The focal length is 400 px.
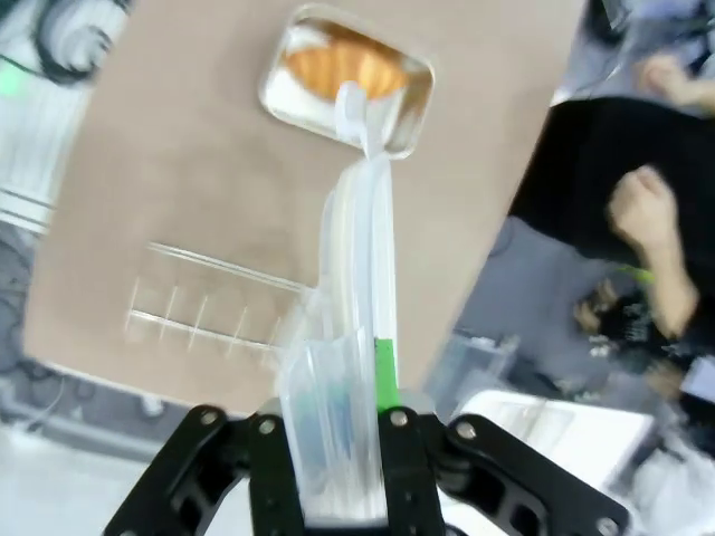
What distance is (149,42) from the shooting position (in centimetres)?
34.9

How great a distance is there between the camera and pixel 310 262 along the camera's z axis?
50.8 cm

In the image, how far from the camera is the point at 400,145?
1.598 feet

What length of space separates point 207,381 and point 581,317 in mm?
2351

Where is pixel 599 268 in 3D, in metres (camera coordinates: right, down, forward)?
(1.487, -0.052, 2.199)

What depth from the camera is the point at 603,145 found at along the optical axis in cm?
62.9

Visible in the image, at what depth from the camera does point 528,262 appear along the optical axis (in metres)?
1.925

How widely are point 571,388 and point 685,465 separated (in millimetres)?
1042

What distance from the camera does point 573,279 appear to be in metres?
2.120

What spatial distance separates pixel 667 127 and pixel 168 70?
747 millimetres

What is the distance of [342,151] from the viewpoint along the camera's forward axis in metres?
0.476

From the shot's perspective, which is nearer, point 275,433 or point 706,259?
point 275,433

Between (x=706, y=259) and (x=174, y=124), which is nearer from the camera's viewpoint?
(x=174, y=124)

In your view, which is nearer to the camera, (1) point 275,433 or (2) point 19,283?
(1) point 275,433

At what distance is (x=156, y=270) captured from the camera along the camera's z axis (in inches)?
17.19

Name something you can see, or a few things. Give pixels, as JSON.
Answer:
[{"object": "clear lid", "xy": [360, 245]}]

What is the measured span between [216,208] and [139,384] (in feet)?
0.832

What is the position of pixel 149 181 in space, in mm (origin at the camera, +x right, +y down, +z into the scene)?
(-229, -105, 402)
